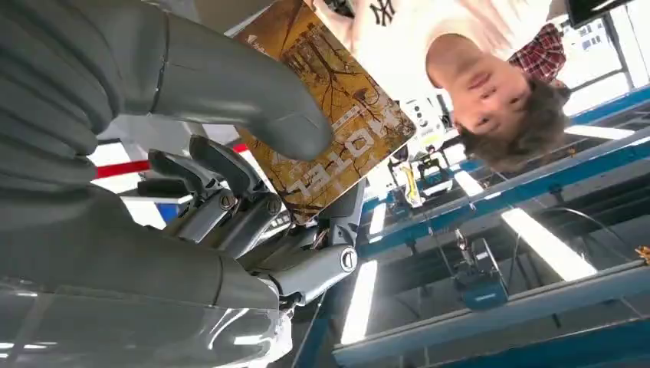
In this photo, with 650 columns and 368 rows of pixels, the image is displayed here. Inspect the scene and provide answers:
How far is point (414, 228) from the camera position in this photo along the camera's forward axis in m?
4.14

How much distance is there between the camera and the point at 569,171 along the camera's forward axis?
3.49 m

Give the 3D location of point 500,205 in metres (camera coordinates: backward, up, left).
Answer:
(-3.766, -0.221, -2.004)

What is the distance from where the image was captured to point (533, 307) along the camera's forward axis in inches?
77.13

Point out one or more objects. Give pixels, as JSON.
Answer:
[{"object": "brown printed card", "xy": [338, 123]}]

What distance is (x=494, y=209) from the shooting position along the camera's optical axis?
3.80 meters

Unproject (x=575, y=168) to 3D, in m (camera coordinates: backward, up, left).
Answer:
(-3.473, 0.192, -2.644)

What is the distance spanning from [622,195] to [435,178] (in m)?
2.29

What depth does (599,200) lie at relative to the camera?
309.7 centimetres

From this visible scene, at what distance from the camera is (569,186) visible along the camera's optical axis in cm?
353.3

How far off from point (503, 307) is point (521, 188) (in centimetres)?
207.8

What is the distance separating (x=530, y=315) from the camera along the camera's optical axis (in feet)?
6.48

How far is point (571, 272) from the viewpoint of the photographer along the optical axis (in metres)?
2.14
